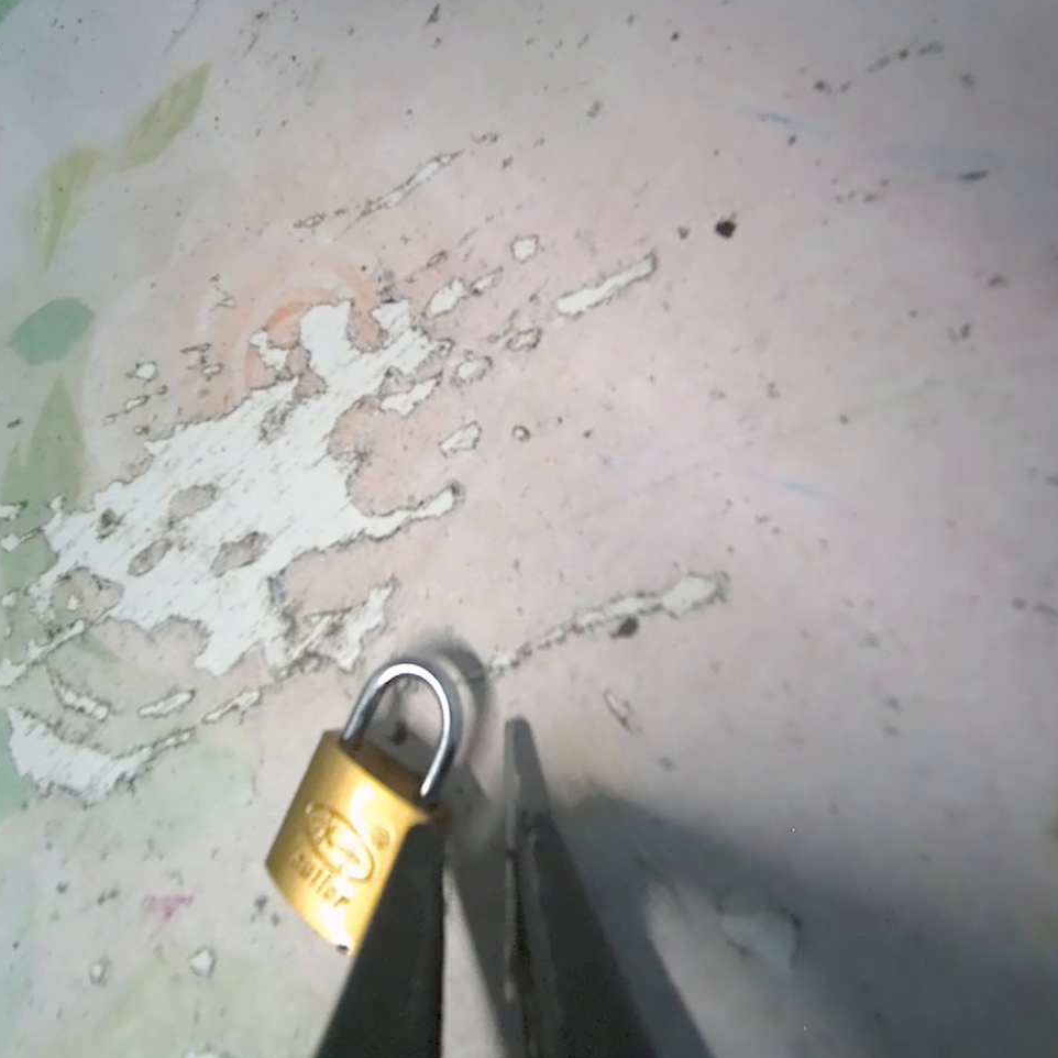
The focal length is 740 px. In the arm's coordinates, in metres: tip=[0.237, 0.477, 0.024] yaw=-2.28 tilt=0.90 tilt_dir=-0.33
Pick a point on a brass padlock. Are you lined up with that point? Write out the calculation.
Brass padlock: at (326, 860)
Going straight down, the gripper lands at: (488, 851)
Offset right in the picture ≈ -0.019 m
Offset up in the picture ≈ -0.001 m
Picture right, in the arm's axes = (cos(yaw), sin(yaw)) = (cos(-2.28), sin(-2.28)) = (-0.651, -0.759)
Picture up, in the arm's axes = (-sin(yaw), cos(yaw)) = (0.759, -0.651)
Move = offset right × picture right + offset up × picture up = -0.019 × (-0.651, -0.759) + (-0.001) × (0.759, -0.651) = (0.012, 0.015) m
New position = tip + move = (0.237, 0.477) + (0.012, 0.015) = (0.249, 0.492) m
Distance to move = √(0.012² + 0.015²) = 0.019 m
Lined up (within 0.02 m)? 0.019 < 0.02, so yes
